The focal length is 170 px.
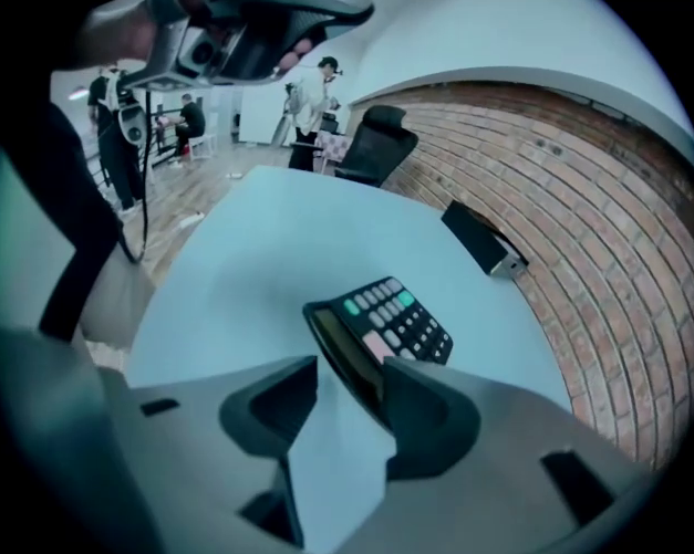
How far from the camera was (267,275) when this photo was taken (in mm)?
179

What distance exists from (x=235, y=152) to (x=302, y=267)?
405.9 cm

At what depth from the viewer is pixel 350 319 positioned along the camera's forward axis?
0.426ft

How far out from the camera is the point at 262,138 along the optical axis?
292.1 centimetres

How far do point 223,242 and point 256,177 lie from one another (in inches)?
9.85

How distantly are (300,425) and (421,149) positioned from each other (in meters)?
1.270

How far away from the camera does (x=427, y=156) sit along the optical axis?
0.784 metres

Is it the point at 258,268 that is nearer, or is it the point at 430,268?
the point at 258,268

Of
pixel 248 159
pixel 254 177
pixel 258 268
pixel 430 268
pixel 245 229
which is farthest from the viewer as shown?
pixel 248 159

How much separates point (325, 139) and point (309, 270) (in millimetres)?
1878

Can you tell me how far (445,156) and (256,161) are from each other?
3.000 metres

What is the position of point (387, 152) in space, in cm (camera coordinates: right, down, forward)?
(23.6, -72.8, 81.1)

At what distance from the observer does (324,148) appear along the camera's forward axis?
1483mm

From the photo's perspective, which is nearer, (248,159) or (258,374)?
(258,374)

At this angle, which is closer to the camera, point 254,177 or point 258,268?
point 258,268

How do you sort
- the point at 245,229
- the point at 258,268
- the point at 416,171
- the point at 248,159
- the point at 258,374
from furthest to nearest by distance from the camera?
the point at 248,159 → the point at 416,171 → the point at 245,229 → the point at 258,268 → the point at 258,374

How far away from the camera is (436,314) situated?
21.3 cm

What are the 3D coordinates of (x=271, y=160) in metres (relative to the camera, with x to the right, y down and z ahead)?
(-1.356, -2.080, 2.464)

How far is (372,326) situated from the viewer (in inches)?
5.34

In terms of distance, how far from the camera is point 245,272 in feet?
0.567

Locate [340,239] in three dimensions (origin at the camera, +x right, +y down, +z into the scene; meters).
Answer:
(-0.011, -0.060, 0.258)

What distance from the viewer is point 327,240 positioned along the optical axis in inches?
9.74

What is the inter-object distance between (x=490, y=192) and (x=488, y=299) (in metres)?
0.479
